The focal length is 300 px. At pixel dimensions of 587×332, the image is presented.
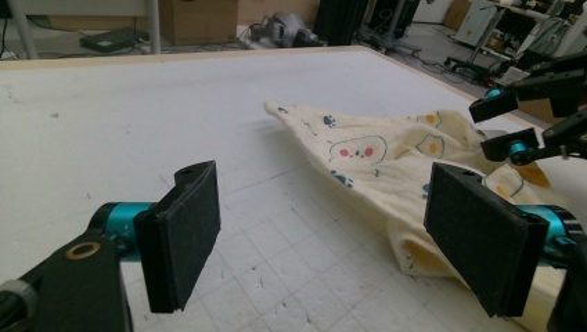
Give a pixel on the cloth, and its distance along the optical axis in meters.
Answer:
[388,159], 0.268 meters

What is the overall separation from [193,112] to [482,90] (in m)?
3.21

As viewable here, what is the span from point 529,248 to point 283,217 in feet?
0.48

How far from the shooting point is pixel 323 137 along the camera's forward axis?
0.864 feet

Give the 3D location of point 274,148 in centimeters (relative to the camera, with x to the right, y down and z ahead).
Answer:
(-1.6, -1.5, 25.8)

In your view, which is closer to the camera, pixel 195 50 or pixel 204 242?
pixel 204 242

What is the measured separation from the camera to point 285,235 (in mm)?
186

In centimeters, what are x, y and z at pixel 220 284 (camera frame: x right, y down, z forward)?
(-3.7, 6.1, 15.3)

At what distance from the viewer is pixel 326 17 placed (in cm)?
290.3

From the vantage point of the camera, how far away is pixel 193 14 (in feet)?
6.94

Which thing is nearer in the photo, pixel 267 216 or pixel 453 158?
pixel 267 216

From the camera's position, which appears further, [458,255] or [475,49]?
[475,49]

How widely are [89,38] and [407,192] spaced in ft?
7.51

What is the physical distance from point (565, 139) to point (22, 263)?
0.36m

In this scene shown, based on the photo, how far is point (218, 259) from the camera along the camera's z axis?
0.538 feet

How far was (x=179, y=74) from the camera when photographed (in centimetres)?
33.6

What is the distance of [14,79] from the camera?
0.26m

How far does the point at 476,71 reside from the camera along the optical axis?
3.06 m
